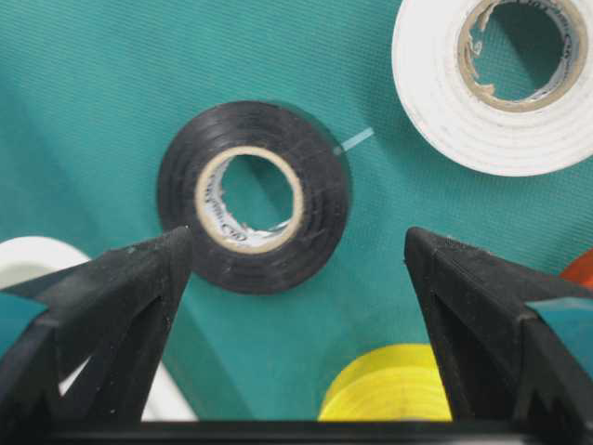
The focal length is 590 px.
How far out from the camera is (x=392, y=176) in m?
0.21

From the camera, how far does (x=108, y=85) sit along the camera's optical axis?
22.5 cm

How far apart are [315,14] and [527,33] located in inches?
2.79

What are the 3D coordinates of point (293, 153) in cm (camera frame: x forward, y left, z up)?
(19.8, 0.1, 2.3)

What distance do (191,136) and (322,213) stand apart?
52 millimetres

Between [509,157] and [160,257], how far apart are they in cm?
11.5

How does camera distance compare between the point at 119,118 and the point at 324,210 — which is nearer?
the point at 324,210

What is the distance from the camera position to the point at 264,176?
221 millimetres

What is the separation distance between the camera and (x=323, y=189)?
199 millimetres

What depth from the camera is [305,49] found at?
0.21m

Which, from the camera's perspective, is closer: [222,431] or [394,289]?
[222,431]

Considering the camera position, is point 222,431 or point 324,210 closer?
point 222,431

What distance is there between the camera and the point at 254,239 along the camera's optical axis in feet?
0.70

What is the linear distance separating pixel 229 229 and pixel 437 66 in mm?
91

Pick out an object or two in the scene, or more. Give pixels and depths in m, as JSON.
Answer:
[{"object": "tape", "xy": [255, 196], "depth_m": 0.223}]

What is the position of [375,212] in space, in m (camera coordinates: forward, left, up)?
(0.216, -0.029, 0.004)

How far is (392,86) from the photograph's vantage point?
20.6 cm

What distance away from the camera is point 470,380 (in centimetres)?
12.2
